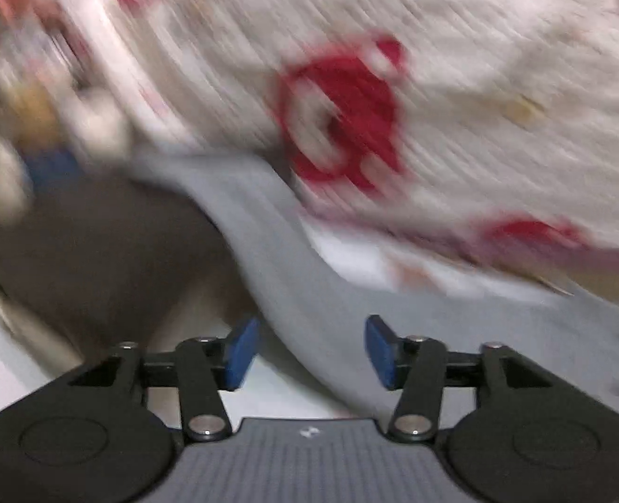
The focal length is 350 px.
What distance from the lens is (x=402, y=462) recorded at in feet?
0.17

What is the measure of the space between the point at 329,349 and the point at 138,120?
1.676ft

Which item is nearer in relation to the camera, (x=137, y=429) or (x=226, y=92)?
(x=137, y=429)

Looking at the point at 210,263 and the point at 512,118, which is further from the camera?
the point at 512,118

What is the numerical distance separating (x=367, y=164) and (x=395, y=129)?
0.07 metres

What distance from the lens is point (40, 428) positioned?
0.05 m

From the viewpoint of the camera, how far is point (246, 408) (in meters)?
0.29

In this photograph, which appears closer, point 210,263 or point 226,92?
point 210,263

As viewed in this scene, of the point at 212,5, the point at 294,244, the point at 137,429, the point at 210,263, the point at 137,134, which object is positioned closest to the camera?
the point at 137,429

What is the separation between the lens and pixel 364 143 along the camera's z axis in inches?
18.89

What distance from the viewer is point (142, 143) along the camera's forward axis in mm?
571

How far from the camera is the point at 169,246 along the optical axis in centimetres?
26.5

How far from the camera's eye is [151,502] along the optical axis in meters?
0.04

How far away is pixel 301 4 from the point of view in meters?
0.41

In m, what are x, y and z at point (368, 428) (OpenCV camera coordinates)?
(0.011, 0.034, 0.061)

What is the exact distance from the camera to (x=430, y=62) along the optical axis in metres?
0.39

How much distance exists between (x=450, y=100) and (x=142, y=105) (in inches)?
20.01

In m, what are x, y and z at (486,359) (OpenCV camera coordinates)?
(0.049, 0.030, 0.087)

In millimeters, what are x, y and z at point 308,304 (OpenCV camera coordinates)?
(-1, 49, 325)

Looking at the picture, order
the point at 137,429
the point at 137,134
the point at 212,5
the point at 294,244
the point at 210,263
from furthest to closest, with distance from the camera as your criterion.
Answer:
the point at 137,134
the point at 212,5
the point at 294,244
the point at 210,263
the point at 137,429

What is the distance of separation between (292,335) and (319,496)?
10.63 inches

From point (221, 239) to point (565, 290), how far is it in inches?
18.07

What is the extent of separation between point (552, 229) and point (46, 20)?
92.4 cm
